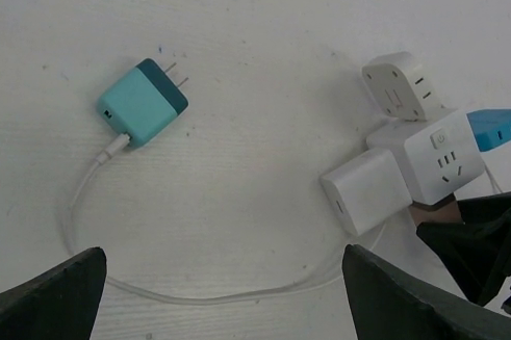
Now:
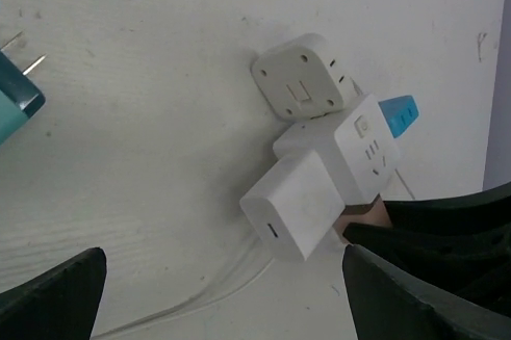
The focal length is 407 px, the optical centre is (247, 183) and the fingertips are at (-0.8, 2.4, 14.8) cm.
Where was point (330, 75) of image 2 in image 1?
[414, 92]
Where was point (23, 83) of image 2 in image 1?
[176, 93]
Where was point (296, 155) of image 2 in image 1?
[375, 151]
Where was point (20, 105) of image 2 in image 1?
[173, 106]
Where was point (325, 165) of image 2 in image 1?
[398, 165]
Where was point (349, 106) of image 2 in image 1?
[431, 119]
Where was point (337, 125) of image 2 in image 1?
[411, 134]
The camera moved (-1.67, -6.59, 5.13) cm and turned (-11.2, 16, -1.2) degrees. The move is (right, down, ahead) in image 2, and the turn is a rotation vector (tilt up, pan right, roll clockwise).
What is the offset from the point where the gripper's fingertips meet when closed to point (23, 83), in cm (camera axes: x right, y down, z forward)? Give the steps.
Same point in image 1: (176, 93)
Lens distortion: small
Corrected for the turn = (176, 93) rotated by (11.2, -16, 1.2) degrees = (42, -13)
Parallax in y = -13 - 83 = -96 px
Pixels from centre = -13 - 183 = -196 px
Depth = (focal length * move down - pixels from centre * move ahead) / parallax = (407 * (-6.59) - (-196) * 5.13) / (-96) = (-2682.13 - (-1005.48)) / (-96) = -1676.65 / (-96) = 17.5 cm
Right of the camera = (x - centre x) * depth / focal length = (23 - 247) * 17.5 / 407 = -9.6 cm
Down from the camera = (y - centre y) * depth / focal length = (83 - 183) * 17.5 / 407 = -4.3 cm
From the fingertips = (right, down, depth) - fingertips = (-9.6, -4.3, 17.5) - (-0.8, 2.4, 14.8) = (-8.8, -6.7, 2.7) cm
Between the fingers? no
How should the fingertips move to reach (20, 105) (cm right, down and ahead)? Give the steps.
Same point in image 1: (173, 106)
Lens distortion: small
Corrected for the turn = (173, 106) rotated by (11.2, -16, 1.2) degrees = (39, 3)
Parallax in y = 3 - 105 = -102 px
Pixels from centre = 3 - 183 = -180 px
Depth = (focal length * move down - pixels from centre * move ahead) / parallax = (407 * (-6.59) - (-180) * 5.13) / (-102) = (-2682.13 - (-923.4)) / (-102) = -1758.73 / (-102) = 17.2 cm
Right of the camera ≈ -9.7 cm
Down from the camera ≈ -3.3 cm
From the fingertips = (right, down, depth) - fingertips = (-9.7, -3.3, 17.2) - (-0.8, 2.4, 14.8) = (-8.9, -5.7, 2.4) cm
Between the fingers? no
